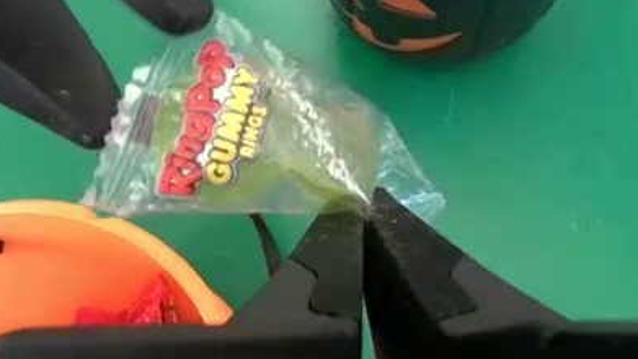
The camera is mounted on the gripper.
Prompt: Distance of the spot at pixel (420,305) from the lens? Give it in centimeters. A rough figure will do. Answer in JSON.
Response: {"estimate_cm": 7}

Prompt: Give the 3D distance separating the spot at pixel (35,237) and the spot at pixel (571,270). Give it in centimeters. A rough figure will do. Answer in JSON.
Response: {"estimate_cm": 27}

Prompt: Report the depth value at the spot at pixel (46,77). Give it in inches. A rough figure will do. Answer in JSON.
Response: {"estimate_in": 4}

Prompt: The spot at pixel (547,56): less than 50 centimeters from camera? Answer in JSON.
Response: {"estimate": true}

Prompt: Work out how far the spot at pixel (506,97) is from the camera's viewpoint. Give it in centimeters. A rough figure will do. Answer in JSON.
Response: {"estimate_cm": 34}

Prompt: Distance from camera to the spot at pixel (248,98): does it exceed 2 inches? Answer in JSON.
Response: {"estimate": true}

